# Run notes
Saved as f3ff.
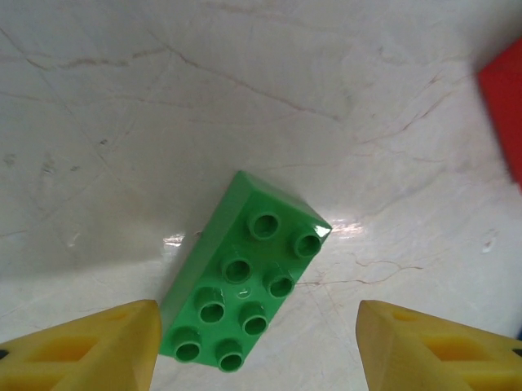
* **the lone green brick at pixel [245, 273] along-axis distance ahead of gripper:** 0.01 meters
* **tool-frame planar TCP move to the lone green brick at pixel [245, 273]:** 0.00 meters left and 0.01 meters up
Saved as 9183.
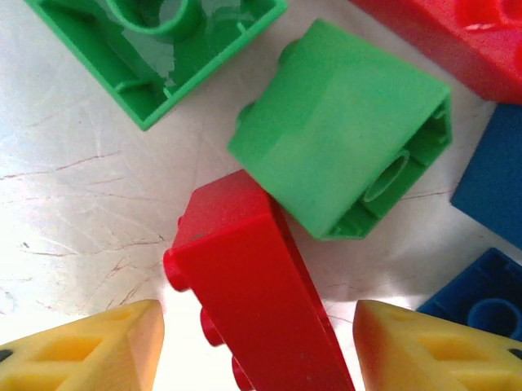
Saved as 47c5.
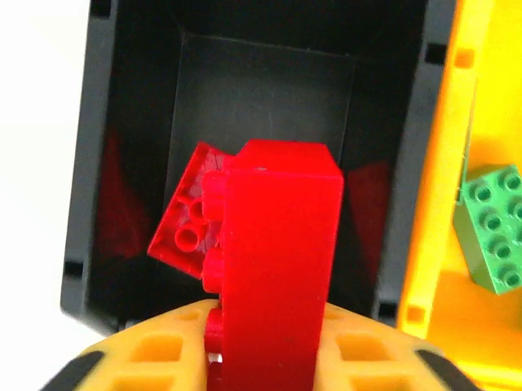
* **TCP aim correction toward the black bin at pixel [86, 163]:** 0.06 meters left and 0.03 meters up
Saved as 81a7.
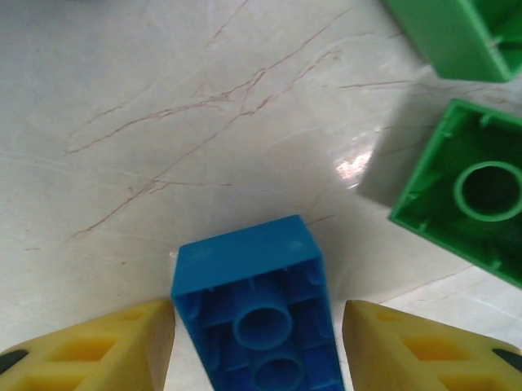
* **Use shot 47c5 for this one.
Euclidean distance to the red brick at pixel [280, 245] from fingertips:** 0.04 meters
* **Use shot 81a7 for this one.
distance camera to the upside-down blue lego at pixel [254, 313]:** 0.08 meters
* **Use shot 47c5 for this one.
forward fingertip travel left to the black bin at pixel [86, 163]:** 0.04 meters
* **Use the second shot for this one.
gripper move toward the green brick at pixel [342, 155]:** 0.01 meters right, 0.05 meters up and 0.02 meters back
